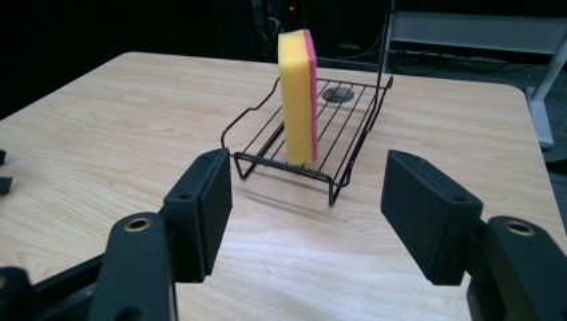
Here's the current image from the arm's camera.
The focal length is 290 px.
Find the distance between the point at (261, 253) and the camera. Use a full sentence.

Relative to the camera, the point at (261, 253) sits at a depth of 266 mm.

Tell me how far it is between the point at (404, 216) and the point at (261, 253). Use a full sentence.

Taking depth into account, the point at (404, 216) and the point at (261, 253) are 200 mm apart.

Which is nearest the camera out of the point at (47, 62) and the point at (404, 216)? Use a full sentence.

Between the point at (47, 62) and the point at (404, 216), the one closer to the camera is the point at (404, 216).

